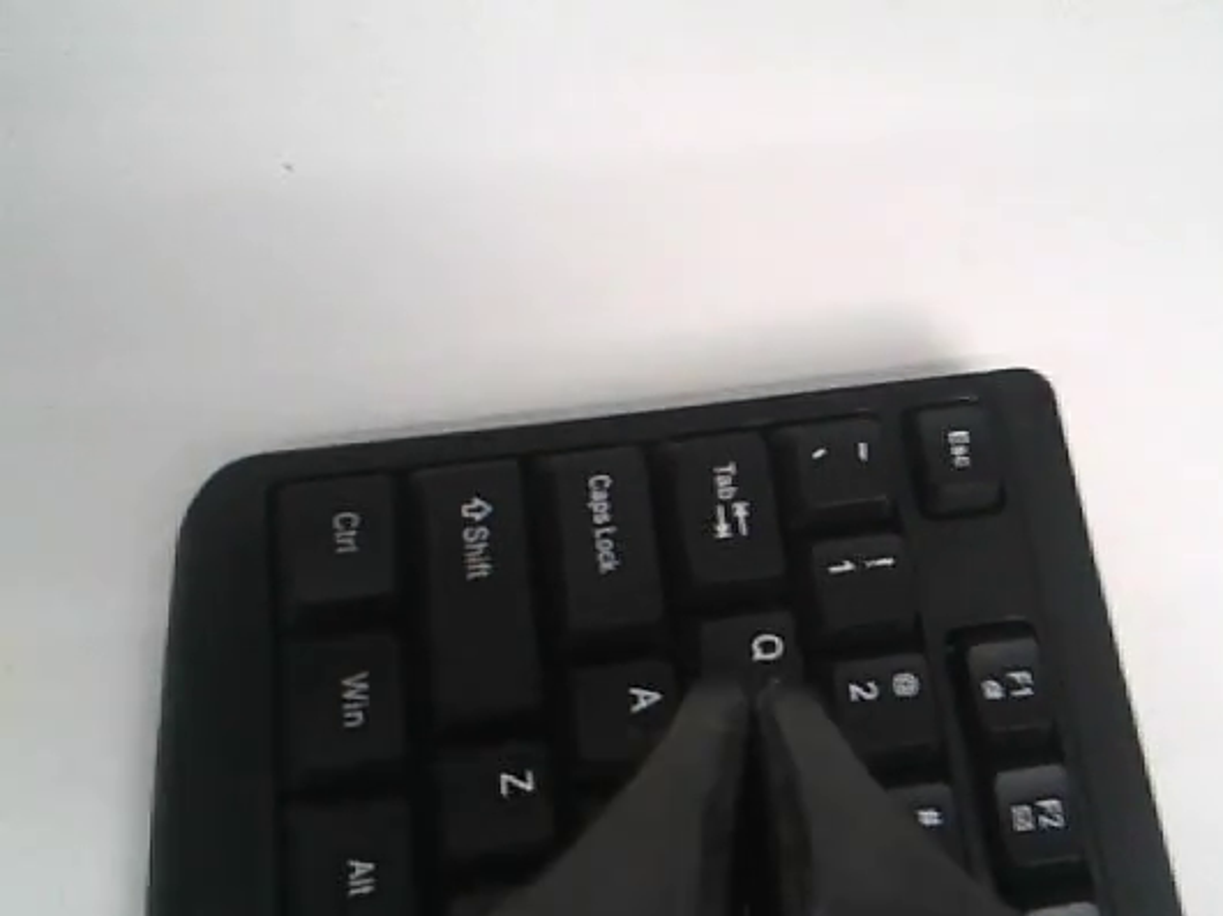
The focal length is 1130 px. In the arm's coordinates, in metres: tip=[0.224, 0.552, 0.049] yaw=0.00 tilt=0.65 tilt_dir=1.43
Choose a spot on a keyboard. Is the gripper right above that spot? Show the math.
Keyboard: at (439, 640)
Going straight down, the gripper lands at: (697, 833)
Error right in the image ≈ -0.039 m
Error up in the image ≈ 0.025 m
Image right, in the arm's axes = (cos(yaw), sin(yaw)) = (cos(0.00), sin(0.00)) = (1.000, 0.000)
Image up, in the arm's axes = (-sin(yaw), cos(yaw)) = (0.000, 1.000)
Move = error right · image right + error up · image up = -0.039 · (1.000, 0.000) + 0.025 · (0.000, 1.000) = (-0.039, 0.025) m
New position = tip + move = (0.224, 0.552) + (-0.039, 0.025) = (0.185, 0.577) m
Distance to move = √((-0.039)² + 0.025²) = 0.046 m
Lined up (within 0.02 m)? 0.046 ≥ 0.02, so no
